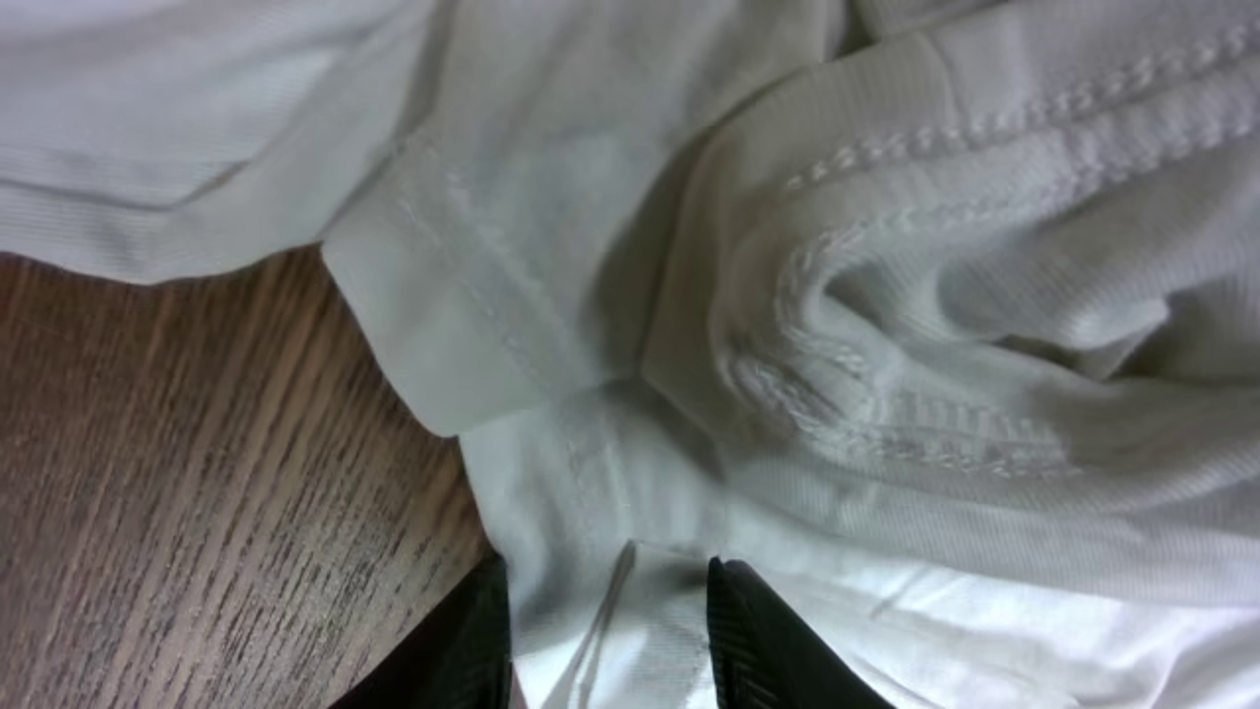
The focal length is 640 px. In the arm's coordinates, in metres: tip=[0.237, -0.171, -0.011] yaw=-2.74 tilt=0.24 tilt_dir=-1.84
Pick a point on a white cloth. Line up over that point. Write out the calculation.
White cloth: at (920, 294)
Going straight down, the gripper lands at: (622, 587)
Error right in the image ≈ 0.023 m
Error up in the image ≈ 0.048 m
Image right, in the arm's axes = (cos(yaw), sin(yaw)) = (cos(-2.74), sin(-2.74)) = (-0.920, -0.391)
Image up, in the arm's axes = (-sin(yaw), cos(yaw)) = (0.391, -0.920)
Move = error right · image right + error up · image up = 0.023 · (-0.920, -0.391) + 0.048 · (0.391, -0.920) = (-0.002, -0.053) m
Goal = tip + move = (0.237, -0.171) + (-0.002, -0.053) = (0.235, -0.224) m
Distance to move = √((-0.002)² + (-0.053)²) = 0.053 m
Lined up already (within 0.02 m)? 0.053 ≥ 0.02, so no
